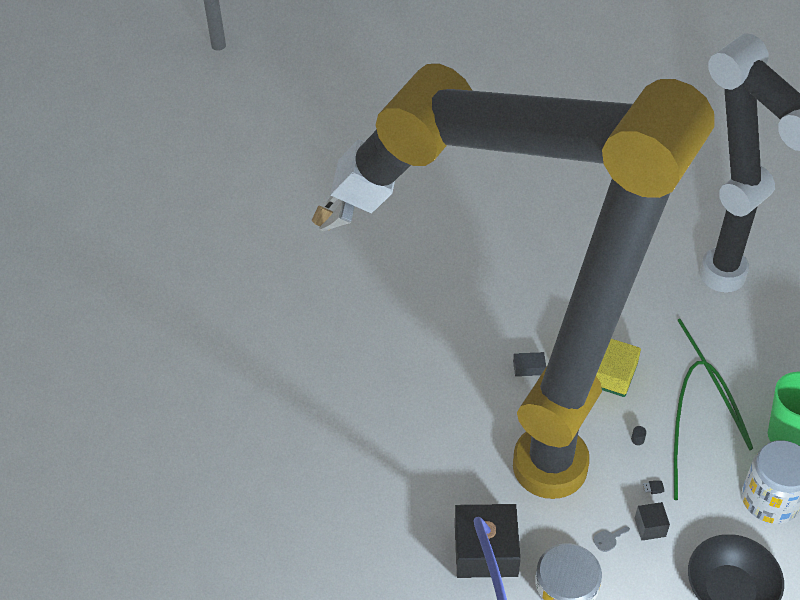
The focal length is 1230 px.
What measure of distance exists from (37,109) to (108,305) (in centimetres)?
50.3

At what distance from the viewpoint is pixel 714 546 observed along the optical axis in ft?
5.379

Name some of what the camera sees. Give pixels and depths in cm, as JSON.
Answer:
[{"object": "plug", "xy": [654, 487], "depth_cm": 171.6}, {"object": "can", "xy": [568, 573], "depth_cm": 160.5}]

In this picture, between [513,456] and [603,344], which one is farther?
[513,456]

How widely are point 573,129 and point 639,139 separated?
92 millimetres

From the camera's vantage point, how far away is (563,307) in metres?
1.931

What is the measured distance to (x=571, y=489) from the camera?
1703 mm

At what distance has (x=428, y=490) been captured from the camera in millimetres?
1727

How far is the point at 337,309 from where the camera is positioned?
193.6 centimetres

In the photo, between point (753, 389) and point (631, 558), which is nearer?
point (631, 558)

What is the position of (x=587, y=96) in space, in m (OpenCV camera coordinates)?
(0.341, -0.370, 2.241)

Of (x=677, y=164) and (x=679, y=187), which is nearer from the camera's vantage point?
(x=677, y=164)

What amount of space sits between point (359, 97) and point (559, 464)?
871 mm

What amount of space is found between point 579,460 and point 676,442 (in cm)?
15.6

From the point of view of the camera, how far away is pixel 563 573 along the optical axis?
1.605 m

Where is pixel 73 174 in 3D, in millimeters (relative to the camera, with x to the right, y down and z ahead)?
(-566, -218, 2136)

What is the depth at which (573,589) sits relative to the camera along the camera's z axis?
1591 millimetres

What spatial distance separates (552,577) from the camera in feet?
5.256
